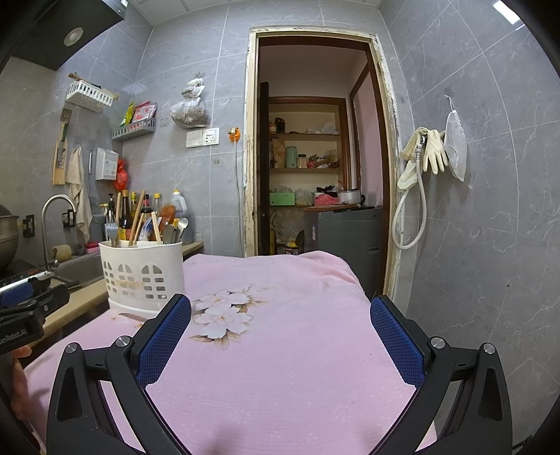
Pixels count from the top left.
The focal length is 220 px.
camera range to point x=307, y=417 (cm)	13.9
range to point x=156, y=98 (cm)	89.4
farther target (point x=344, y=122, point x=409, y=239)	point x=344, y=122
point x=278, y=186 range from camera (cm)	226.0
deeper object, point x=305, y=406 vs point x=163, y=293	point x=163, y=293
